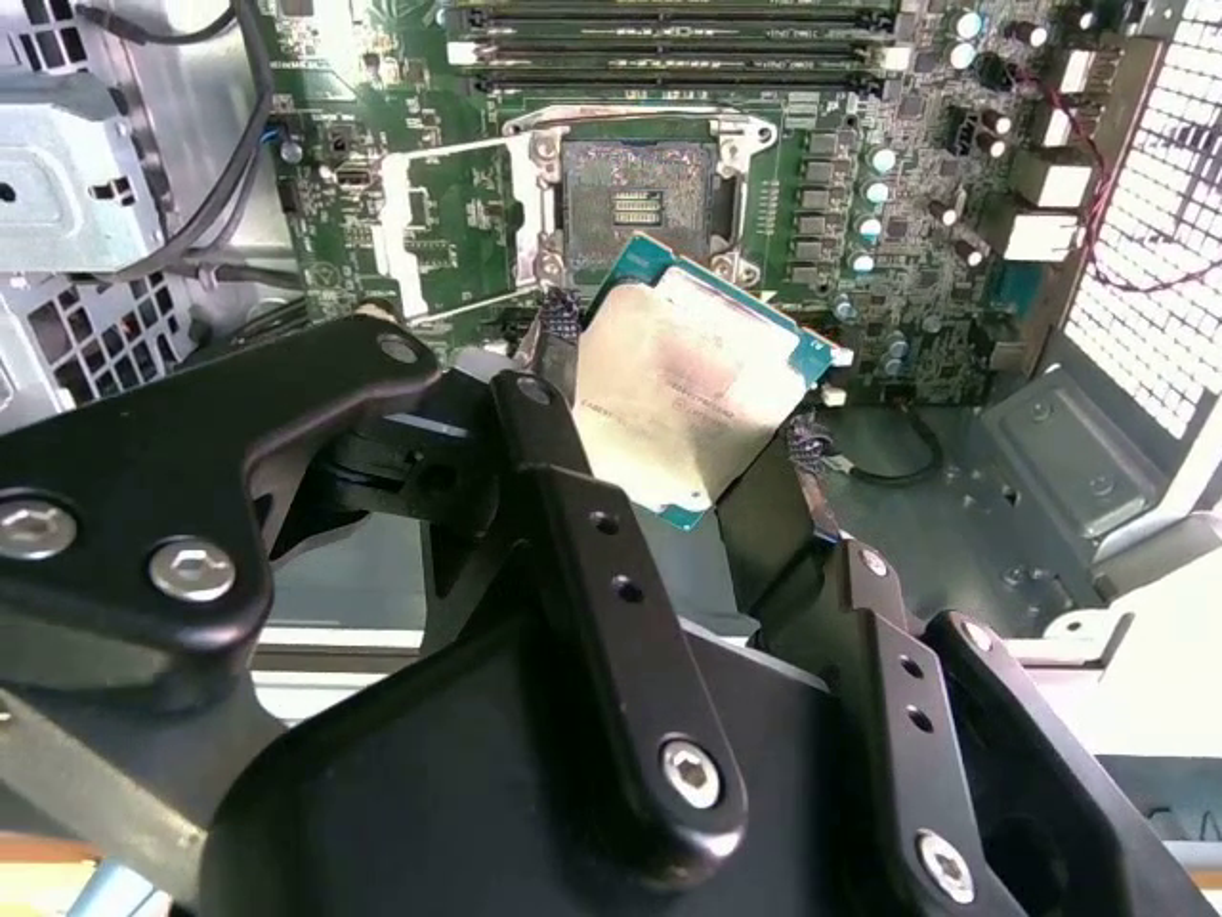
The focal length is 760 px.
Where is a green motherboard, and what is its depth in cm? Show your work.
Position in the image: (478, 151)
Opposite edges: (281, 201), (995, 201)
Apparent span = 995 - 281 = 714 px
Physical span ≈ 28.2 cm
Depth = focal length · physical span / apparent span = 760 · 28.2 / 714 = 30.0 cm
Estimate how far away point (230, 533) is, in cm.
6.8
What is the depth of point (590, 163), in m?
0.288
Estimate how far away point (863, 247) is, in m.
0.307
